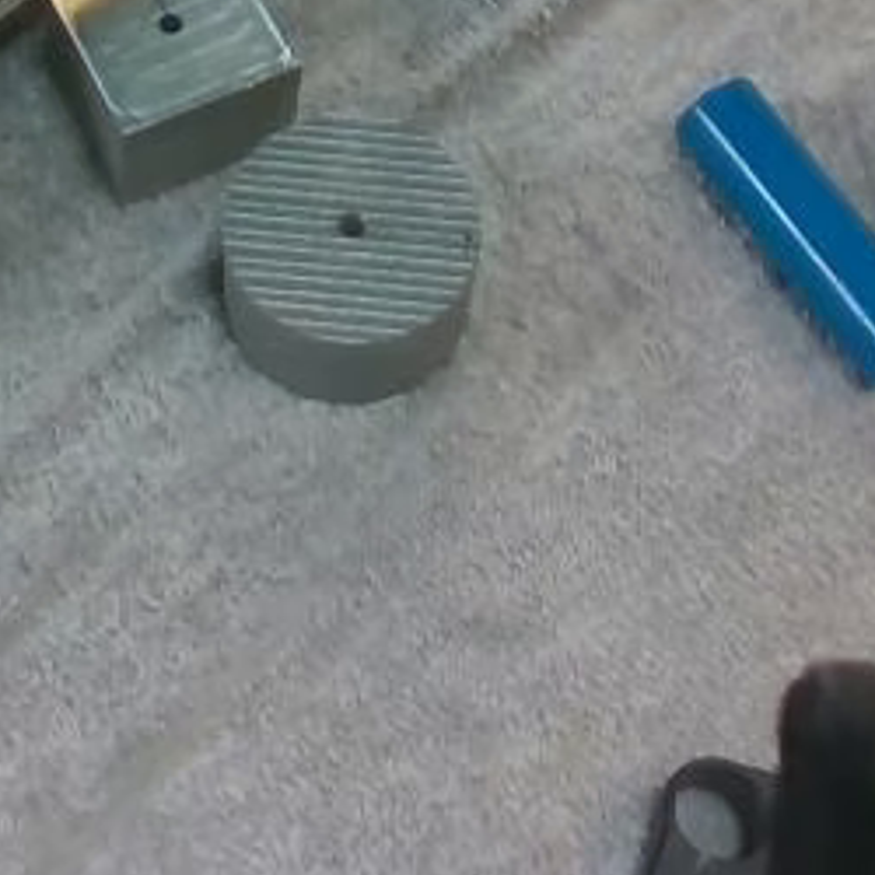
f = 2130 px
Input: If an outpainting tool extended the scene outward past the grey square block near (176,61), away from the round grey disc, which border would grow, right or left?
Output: Left
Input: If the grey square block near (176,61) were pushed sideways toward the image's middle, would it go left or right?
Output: Right
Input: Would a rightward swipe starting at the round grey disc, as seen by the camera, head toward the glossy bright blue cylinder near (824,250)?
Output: Yes
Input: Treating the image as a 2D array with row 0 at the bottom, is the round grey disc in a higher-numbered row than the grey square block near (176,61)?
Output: No
